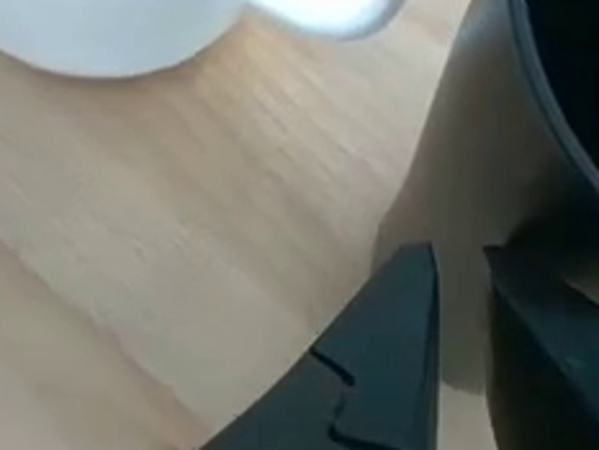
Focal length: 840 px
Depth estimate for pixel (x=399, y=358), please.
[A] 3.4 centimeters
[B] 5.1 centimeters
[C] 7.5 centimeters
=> [C]
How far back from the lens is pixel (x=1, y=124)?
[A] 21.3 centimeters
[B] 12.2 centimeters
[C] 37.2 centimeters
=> [A]
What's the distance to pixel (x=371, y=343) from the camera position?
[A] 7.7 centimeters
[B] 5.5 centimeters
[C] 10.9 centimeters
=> [A]
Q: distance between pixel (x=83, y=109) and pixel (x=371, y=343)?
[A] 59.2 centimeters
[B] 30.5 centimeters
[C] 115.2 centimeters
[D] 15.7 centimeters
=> [D]
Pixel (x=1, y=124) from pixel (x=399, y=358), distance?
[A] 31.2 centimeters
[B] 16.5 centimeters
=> [B]
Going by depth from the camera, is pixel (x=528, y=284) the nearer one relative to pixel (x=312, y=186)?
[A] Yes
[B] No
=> [A]
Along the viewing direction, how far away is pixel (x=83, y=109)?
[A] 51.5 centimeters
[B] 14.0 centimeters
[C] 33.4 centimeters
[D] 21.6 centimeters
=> [D]
